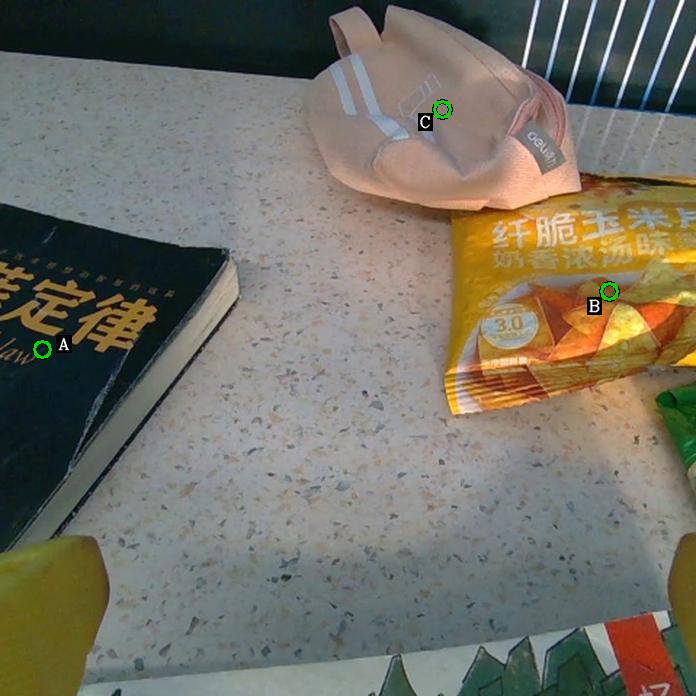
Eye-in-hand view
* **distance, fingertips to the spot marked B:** 159 mm
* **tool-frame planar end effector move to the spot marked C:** 30 mm to the right and 57 mm up
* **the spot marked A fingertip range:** 160 mm
